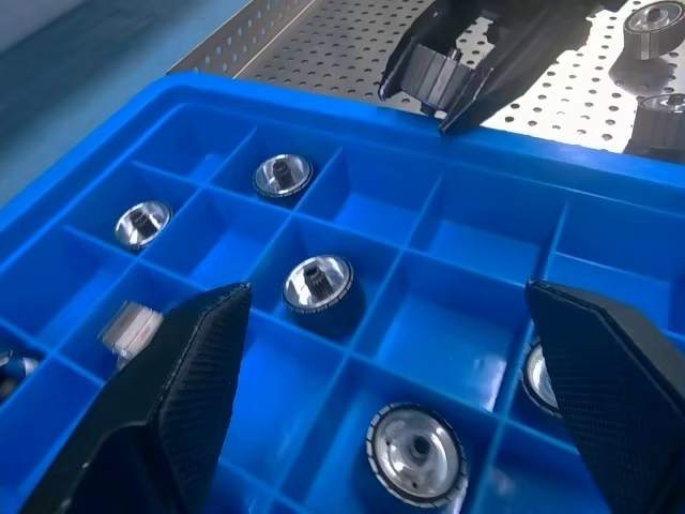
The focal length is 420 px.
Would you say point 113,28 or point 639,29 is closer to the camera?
point 639,29

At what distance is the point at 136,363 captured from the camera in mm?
67

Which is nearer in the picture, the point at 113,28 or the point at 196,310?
the point at 196,310

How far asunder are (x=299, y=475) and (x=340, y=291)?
7.1cm

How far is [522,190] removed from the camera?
17.7 cm

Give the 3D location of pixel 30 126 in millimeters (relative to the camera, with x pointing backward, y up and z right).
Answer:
(-353, 117, -270)

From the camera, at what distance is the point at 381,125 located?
19.5cm

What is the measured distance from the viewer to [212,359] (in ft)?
0.252

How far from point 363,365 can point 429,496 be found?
47mm

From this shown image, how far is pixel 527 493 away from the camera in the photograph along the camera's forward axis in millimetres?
136

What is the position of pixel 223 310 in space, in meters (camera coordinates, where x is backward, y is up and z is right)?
(-0.085, -0.010, -0.024)

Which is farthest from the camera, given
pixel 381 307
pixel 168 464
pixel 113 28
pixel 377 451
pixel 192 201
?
pixel 113 28

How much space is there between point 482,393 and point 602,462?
0.091 metres

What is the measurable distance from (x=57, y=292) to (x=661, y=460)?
0.235 metres

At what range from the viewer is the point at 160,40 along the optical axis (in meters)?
0.420

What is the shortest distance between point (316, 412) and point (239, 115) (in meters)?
0.167

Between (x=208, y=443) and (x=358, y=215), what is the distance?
0.162 m

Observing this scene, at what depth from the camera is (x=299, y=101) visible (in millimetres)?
213

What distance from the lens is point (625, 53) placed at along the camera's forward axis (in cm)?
31.1

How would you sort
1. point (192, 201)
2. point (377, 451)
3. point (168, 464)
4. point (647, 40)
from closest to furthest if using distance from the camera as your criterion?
1. point (168, 464)
2. point (377, 451)
3. point (192, 201)
4. point (647, 40)

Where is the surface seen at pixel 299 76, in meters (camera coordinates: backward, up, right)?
(-0.366, 0.163, -0.039)

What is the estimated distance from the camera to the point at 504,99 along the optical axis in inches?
6.65

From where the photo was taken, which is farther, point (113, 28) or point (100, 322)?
point (113, 28)
